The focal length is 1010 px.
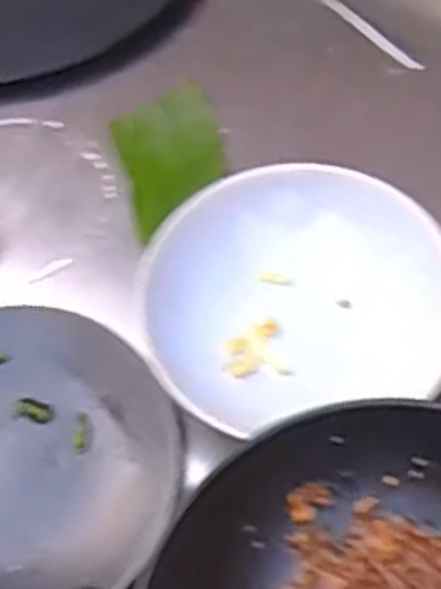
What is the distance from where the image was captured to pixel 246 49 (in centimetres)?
75.1

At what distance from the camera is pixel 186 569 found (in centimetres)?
49.3

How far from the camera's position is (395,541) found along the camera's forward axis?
0.517m

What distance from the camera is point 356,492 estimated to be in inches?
20.50

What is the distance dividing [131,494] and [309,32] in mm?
378

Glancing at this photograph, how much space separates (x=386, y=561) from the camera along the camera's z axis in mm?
513

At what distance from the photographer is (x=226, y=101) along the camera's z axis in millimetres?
741

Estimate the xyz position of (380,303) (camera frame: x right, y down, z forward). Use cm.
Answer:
(9.8, 0.5, 61.7)

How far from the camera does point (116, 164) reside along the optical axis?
700mm

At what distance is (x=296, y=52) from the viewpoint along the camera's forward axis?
0.747m

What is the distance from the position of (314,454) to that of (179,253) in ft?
0.515

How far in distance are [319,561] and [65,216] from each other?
306 millimetres

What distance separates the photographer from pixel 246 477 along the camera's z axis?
50.6 cm

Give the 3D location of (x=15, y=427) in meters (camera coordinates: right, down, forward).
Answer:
(-0.123, 0.079, 0.608)

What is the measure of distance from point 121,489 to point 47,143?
0.276m

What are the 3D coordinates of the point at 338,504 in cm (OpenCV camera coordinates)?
(6.0, 10.6, 51.9)
